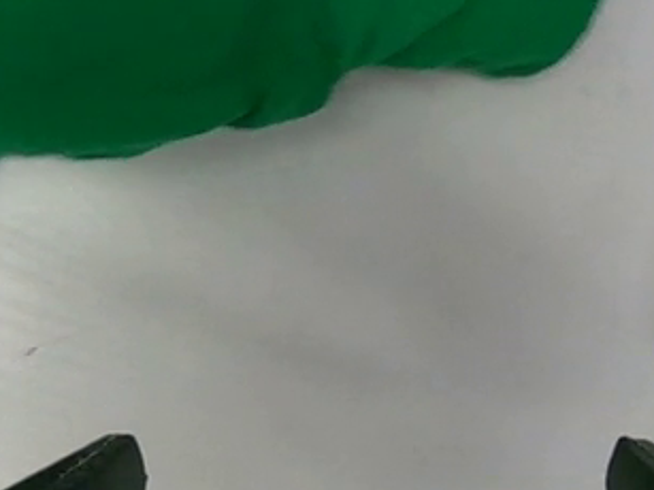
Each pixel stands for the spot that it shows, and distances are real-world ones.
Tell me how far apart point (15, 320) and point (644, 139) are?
185 millimetres

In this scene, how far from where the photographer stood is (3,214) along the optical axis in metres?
0.219

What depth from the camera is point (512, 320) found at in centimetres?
25.5

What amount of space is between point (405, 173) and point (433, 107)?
0.019m

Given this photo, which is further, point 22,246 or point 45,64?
point 22,246

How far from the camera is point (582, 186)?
24.8 centimetres

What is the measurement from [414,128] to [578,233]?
6.1 centimetres

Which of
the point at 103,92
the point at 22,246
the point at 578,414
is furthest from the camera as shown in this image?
the point at 578,414

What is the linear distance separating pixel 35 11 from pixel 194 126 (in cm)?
4.2

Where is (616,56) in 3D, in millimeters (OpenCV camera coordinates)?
(82, -53, 240)

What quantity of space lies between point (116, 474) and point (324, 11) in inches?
3.87

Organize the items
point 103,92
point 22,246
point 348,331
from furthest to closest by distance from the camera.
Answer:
point 348,331
point 22,246
point 103,92

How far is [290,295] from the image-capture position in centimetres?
23.9

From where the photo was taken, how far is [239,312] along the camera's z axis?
23.7 centimetres

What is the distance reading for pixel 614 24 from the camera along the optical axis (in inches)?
9.37

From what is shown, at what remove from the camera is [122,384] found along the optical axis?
23.6 centimetres

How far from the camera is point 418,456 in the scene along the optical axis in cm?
25.9

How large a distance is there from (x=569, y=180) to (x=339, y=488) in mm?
117

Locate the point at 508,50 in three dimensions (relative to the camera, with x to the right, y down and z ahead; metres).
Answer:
(0.046, -0.048, 0.214)

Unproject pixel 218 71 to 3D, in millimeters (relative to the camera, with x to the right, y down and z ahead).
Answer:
(-21, -34, 173)

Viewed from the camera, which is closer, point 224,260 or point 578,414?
point 224,260

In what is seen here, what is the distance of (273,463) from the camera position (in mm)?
250

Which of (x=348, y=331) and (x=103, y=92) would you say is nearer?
(x=103, y=92)
